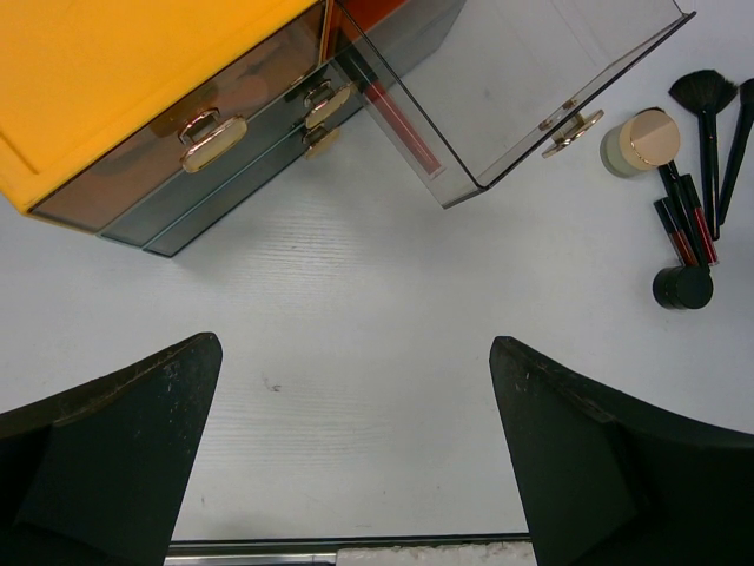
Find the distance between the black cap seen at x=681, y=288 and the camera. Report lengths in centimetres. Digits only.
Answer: 46.0
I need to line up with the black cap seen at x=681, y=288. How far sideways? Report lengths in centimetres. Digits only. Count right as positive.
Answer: 31.6
